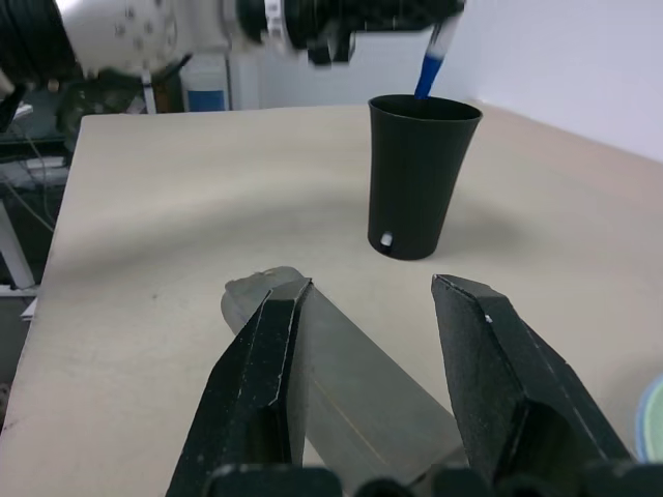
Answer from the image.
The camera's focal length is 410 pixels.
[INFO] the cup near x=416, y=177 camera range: 28.0 cm
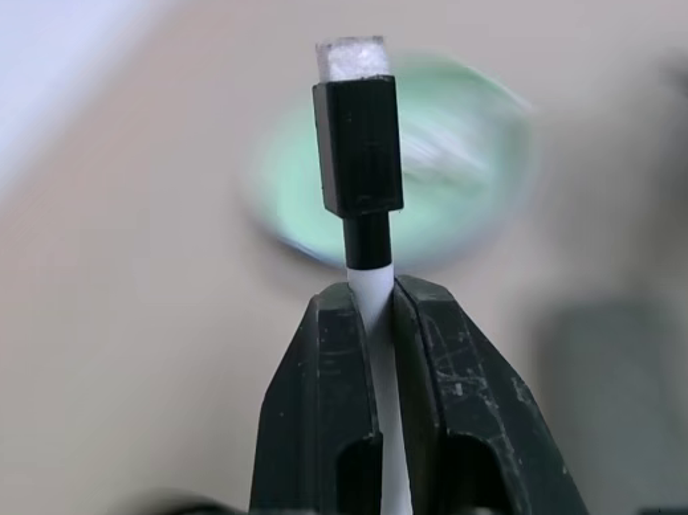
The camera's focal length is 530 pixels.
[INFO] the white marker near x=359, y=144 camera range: 8.7 cm
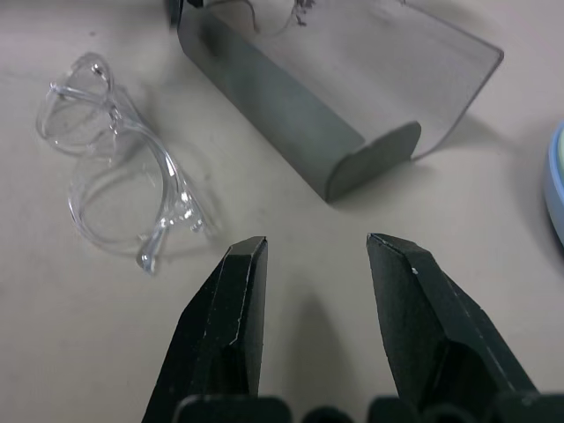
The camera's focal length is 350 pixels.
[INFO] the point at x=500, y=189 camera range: 17.2 cm
